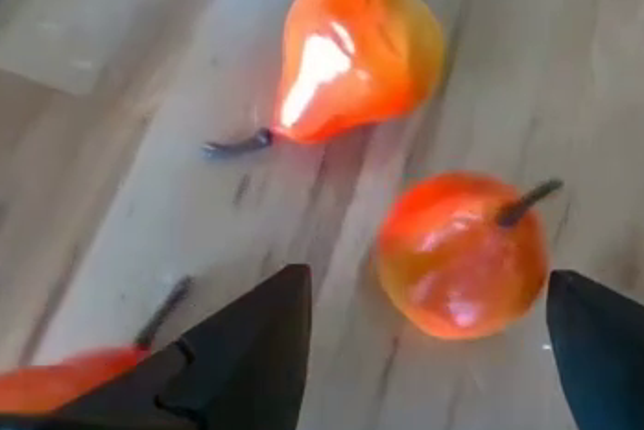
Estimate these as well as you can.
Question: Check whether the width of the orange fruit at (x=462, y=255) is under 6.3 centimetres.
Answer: Yes.

